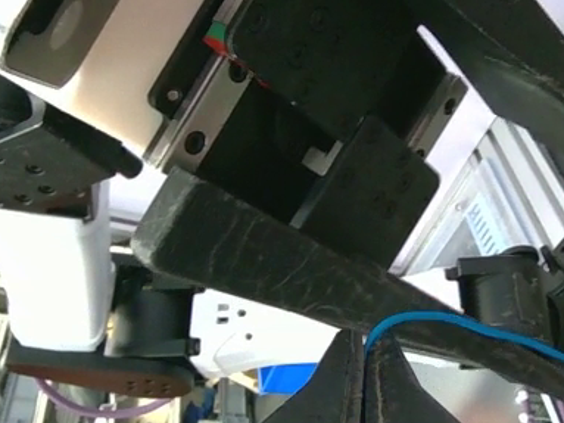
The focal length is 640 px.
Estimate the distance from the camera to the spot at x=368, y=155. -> 0.176 m.
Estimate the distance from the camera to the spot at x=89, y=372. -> Somewhere near 0.436 m.
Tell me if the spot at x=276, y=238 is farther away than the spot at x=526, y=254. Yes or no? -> No
